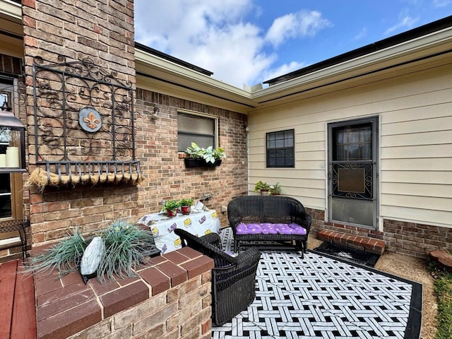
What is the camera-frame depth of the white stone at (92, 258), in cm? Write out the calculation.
Opposite edges: (100, 236), (82, 275)
Real size parallel to the image plane ≈ 24.0 cm
Size in the image = √((100 − 82)² + (275 − 236)²) = 43 px
Focal length ≈ 200 px
Distance = focal length × real size ÷ size in the image = 200 × 24.0 ÷ 43 = 111.6 cm
